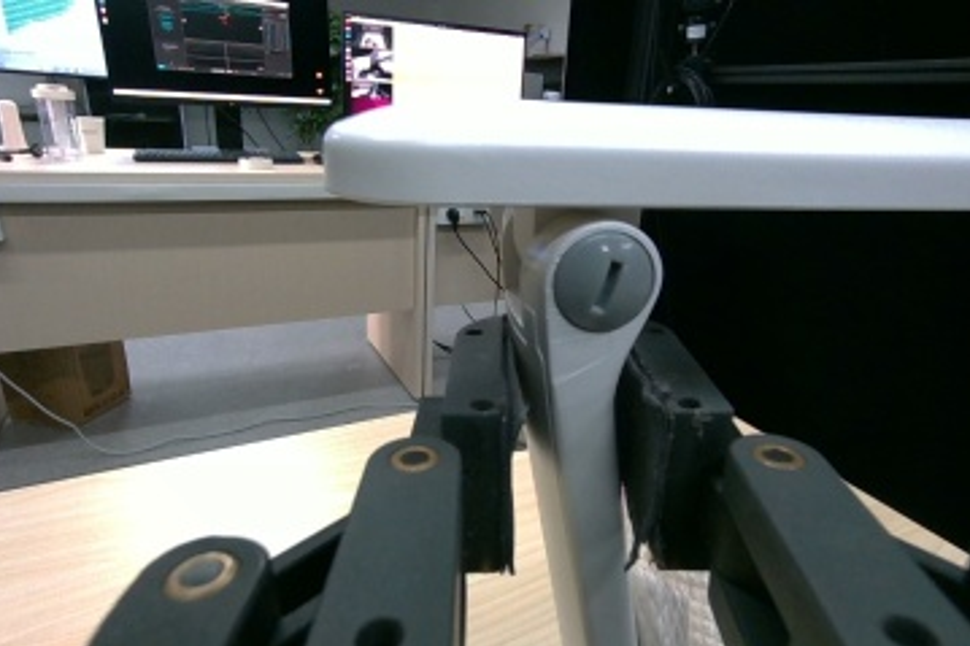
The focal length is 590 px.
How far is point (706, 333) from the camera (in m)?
1.48
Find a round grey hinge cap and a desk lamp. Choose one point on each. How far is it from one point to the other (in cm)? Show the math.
Round grey hinge cap: pixel (603, 277), depth ≈ 7.7 cm
Desk lamp: pixel (576, 447), depth ≈ 8.8 cm
Offset in the image plane ≈ 2.5 cm
Depth offset = 8.8 - 7.7 = 1.1 cm
Straight-line distance = sqrt(offset in the image plane^2 + depth offset^2) = sqrt(2.5^2 + 1.1^2) = 2.7 cm
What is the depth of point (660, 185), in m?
0.07
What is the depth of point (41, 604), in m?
0.36
